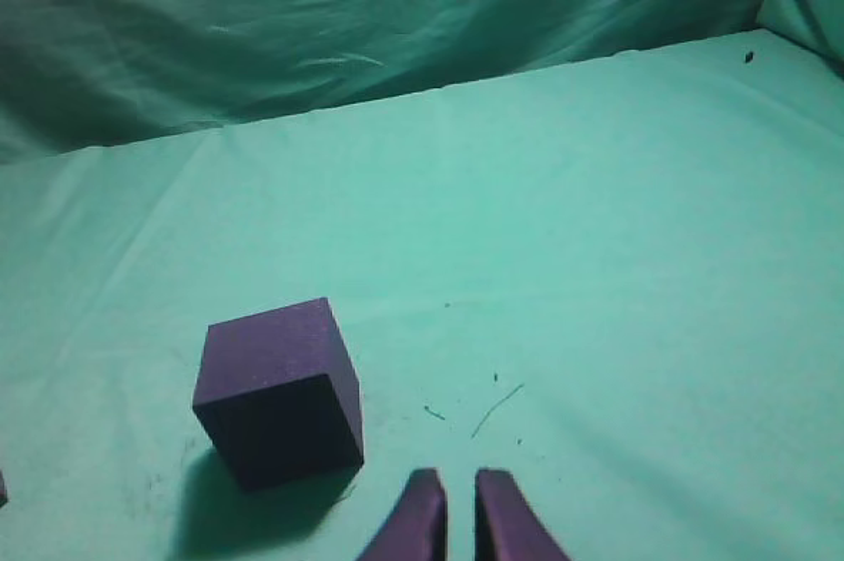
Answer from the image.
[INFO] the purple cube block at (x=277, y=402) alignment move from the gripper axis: Left 7 cm / down 8 cm.
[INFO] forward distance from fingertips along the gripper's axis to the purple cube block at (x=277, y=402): 15 cm.
